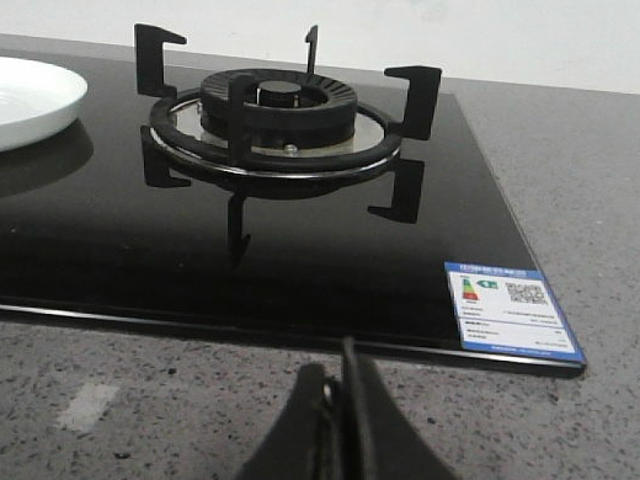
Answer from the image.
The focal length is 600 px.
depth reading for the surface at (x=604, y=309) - 0.28 m.
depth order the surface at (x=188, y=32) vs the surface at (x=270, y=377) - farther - The surface at (x=188, y=32).
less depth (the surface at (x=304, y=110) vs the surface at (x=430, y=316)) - The surface at (x=430, y=316).
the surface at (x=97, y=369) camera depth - 0.22 m.
